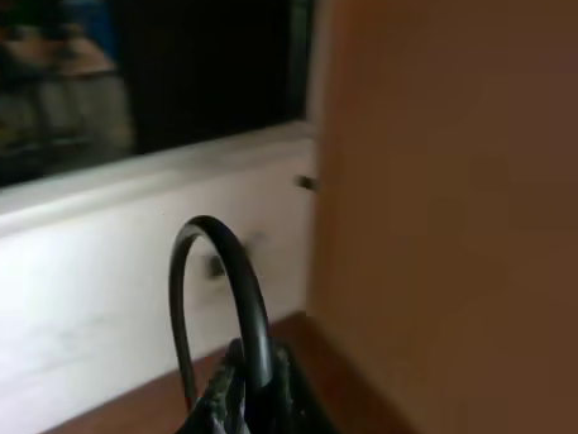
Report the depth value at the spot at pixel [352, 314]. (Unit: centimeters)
73.1 cm

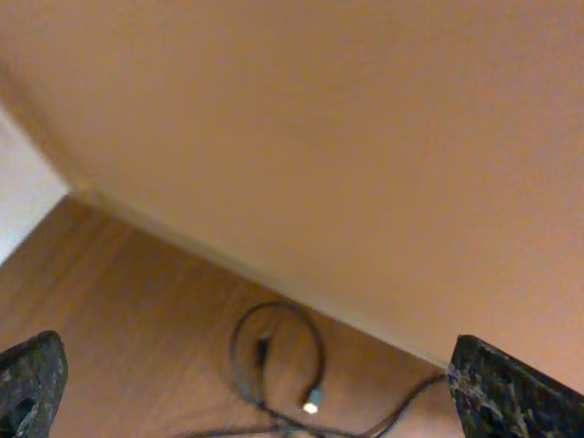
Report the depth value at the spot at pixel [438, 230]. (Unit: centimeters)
30.3 cm

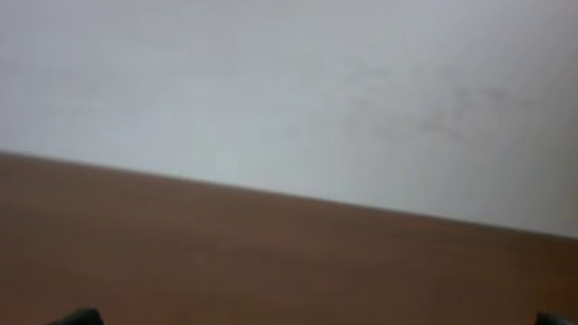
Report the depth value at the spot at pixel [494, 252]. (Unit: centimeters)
54.6 cm

